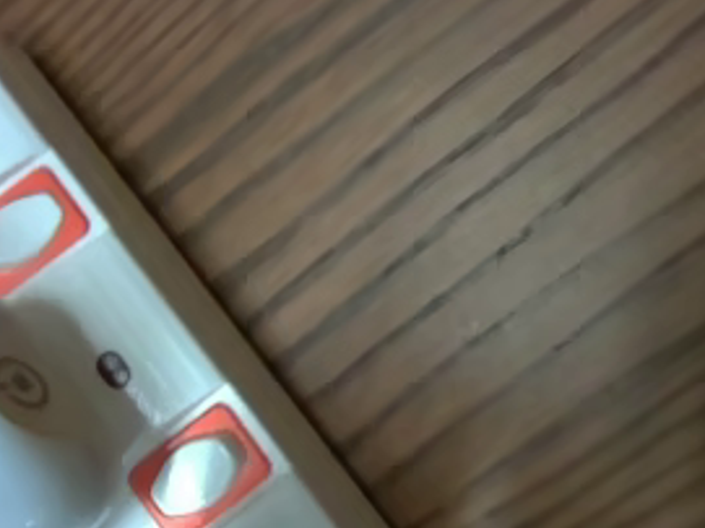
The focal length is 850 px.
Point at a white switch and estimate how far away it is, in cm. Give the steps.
Location: (201, 466)
Edge pixels: (162, 511), (232, 441)
Span in the image = √((232 − 162)² + (511 − 441)²) = 99 px
Physical span ≈ 1.8 cm
Distance from the camera = focal length × physical span ÷ span in the image = 850 × 1.8 ÷ 99 = 15.5 cm
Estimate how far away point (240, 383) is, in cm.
15.1
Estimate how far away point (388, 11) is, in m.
0.152
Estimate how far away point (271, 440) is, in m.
0.146
